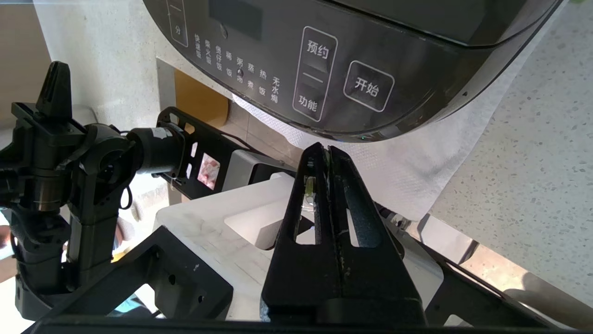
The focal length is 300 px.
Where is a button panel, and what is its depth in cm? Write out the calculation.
Location: (352, 69)
Edge pixels: (346, 77), (389, 95)
Apparent size = √((389 - 346)² + (95 - 77)²) = 47 px
True size ≈ 2.2 cm
Distance = focal length × true size / apparent size = 300 × 2.2 / 47 = 14.0 cm
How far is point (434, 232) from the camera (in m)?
0.400
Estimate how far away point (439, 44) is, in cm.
11.2
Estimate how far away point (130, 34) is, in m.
0.638
